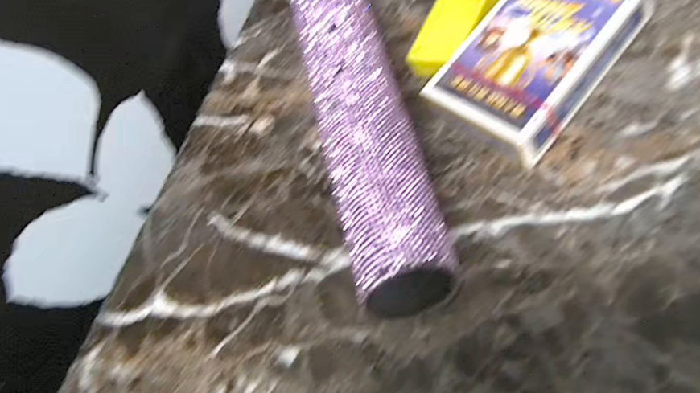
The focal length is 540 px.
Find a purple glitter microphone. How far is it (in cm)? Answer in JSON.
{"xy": [389, 210], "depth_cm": 19.5}
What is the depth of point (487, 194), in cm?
22.3
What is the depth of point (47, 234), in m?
0.312
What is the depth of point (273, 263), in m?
0.249
